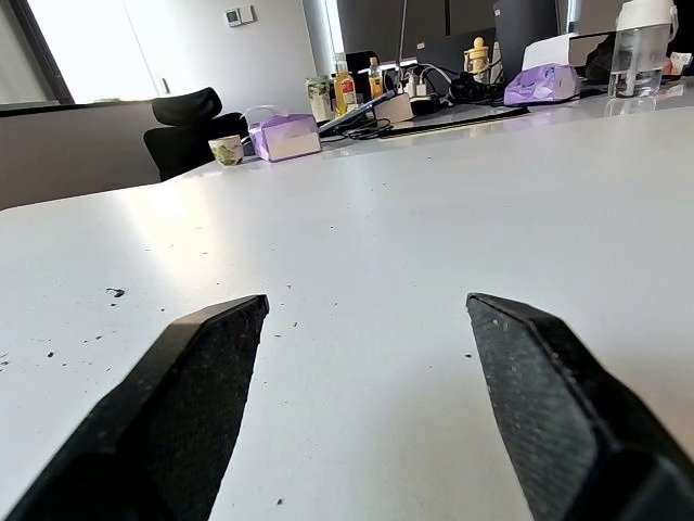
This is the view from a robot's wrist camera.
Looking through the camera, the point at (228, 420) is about 76 mm away.
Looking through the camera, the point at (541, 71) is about 663 mm away.
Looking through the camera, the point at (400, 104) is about 877 mm away.
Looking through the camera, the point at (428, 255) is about 204 mm away.
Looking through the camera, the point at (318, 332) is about 156 mm away.
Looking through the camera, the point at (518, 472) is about 79 mm away.
